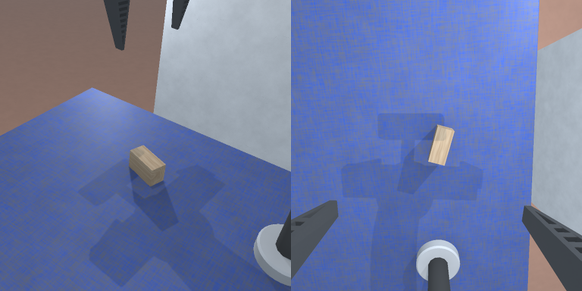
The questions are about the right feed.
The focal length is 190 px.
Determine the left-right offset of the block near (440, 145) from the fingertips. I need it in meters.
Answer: right 0.012 m
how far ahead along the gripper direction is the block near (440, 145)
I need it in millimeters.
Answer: about 205 mm
